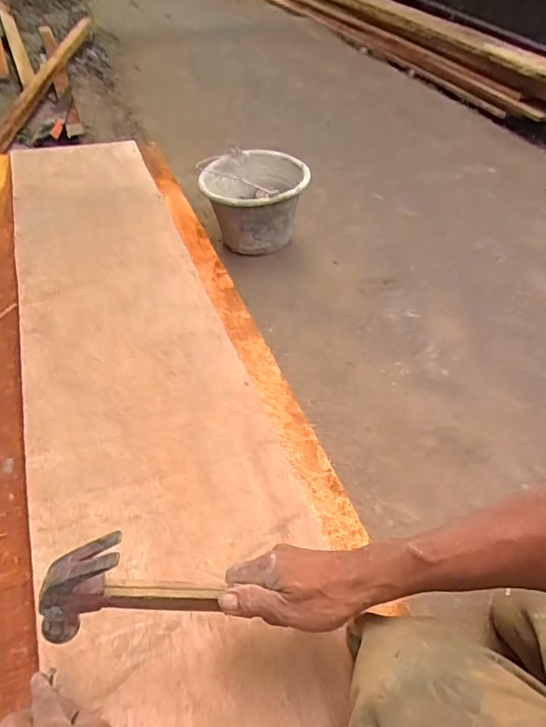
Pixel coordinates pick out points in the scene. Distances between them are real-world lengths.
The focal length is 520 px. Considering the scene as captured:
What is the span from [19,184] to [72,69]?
1372 millimetres

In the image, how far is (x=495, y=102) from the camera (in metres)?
1.989

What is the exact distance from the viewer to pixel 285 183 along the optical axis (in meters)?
1.291

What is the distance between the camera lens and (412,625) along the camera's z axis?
403 millimetres

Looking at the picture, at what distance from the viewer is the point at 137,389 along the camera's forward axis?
28.69 inches

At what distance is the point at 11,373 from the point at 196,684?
502mm

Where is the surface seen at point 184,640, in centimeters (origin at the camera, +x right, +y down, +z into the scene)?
(-8.6, 27.0, 50.4)

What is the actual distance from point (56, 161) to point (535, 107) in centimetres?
167.4

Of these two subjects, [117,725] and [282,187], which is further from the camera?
[282,187]

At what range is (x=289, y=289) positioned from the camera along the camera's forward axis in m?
1.148

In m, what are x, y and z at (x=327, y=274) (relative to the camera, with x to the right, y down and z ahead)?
(0.127, -0.207, 1.202)

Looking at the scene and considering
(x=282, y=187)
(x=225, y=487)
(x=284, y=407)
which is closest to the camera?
(x=225, y=487)

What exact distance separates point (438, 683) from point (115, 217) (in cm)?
94.4

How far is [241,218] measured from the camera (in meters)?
1.164

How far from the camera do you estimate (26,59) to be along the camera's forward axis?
2143mm

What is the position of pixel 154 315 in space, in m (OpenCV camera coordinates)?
(-0.194, -0.079, 0.847)

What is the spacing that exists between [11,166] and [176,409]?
0.883 meters

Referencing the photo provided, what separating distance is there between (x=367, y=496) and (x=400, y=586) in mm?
395

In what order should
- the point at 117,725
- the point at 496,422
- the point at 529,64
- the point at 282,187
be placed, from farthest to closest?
the point at 529,64 → the point at 282,187 → the point at 496,422 → the point at 117,725

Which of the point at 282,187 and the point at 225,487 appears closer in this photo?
the point at 225,487

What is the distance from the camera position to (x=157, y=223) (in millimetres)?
1028

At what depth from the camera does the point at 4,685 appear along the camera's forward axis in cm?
47.7

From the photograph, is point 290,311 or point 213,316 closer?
point 213,316
